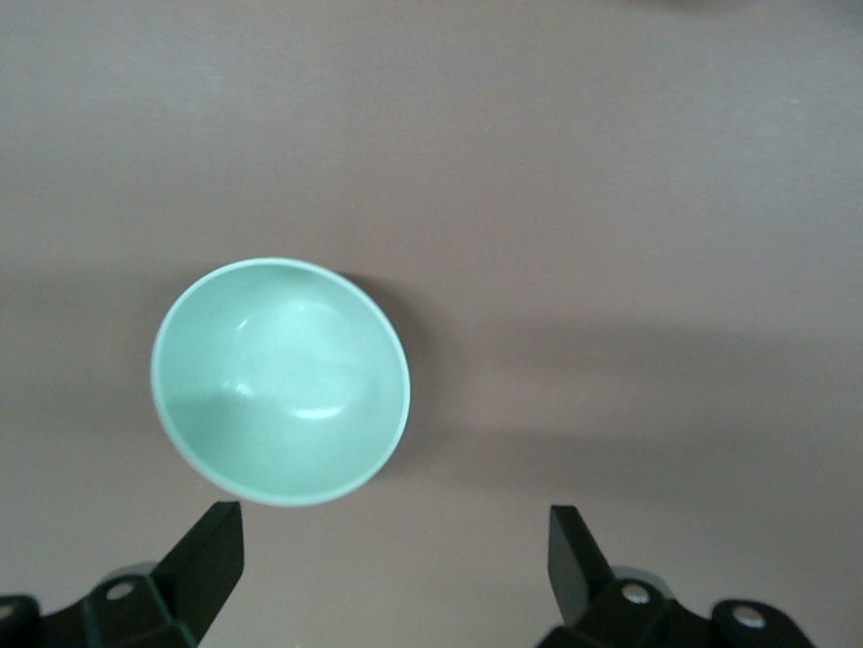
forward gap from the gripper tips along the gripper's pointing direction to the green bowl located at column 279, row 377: 6 in
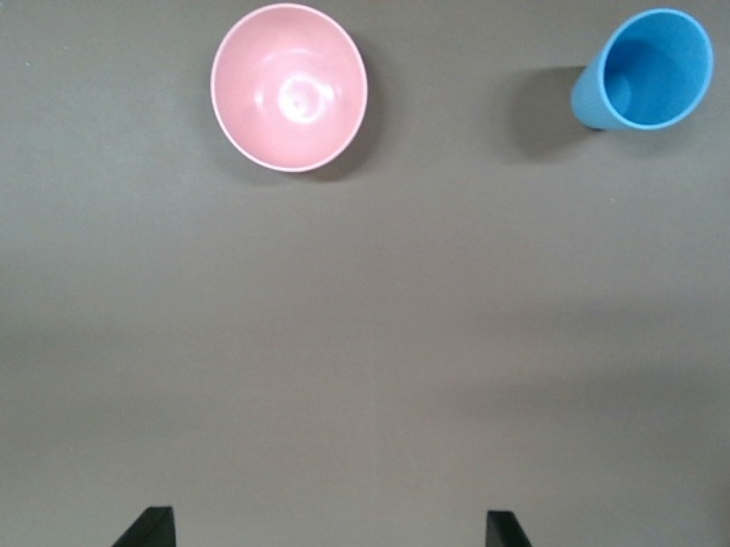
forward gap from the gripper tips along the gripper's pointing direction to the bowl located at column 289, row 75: 14 in
